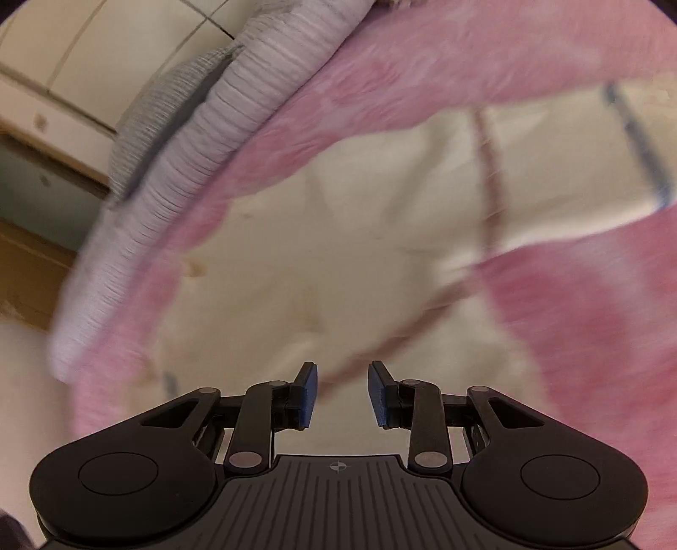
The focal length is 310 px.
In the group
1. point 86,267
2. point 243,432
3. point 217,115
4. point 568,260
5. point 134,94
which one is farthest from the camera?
point 134,94

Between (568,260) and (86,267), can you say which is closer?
(568,260)

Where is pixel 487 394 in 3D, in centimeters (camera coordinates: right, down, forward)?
(4.4, 3.0, 8.4)

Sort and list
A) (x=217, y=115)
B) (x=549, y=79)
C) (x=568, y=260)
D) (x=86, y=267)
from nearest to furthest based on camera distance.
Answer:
(x=568, y=260) → (x=549, y=79) → (x=217, y=115) → (x=86, y=267)

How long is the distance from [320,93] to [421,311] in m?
0.395

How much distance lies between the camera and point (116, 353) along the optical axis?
0.596 metres

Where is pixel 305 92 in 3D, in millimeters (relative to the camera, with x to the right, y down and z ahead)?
(-58, -340, 455)

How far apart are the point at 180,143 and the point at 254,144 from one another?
0.471ft

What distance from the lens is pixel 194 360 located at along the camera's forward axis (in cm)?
39.0

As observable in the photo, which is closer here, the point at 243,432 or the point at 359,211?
the point at 243,432

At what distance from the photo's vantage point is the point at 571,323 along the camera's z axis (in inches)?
6.55

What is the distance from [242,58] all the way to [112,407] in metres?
0.753

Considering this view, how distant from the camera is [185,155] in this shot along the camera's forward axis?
1.578ft

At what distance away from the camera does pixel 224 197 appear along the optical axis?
486 millimetres

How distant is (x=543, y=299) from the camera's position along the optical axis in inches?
7.21

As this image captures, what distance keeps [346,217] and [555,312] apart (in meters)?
0.215

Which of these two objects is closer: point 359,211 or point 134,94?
point 359,211

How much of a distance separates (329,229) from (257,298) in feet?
0.369

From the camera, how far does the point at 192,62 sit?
0.483 m

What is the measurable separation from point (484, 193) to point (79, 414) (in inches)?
47.43

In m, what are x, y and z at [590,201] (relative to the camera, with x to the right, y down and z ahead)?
(0.189, -0.070, 0.176)

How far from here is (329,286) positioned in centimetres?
29.6

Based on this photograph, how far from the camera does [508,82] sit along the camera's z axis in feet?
0.813
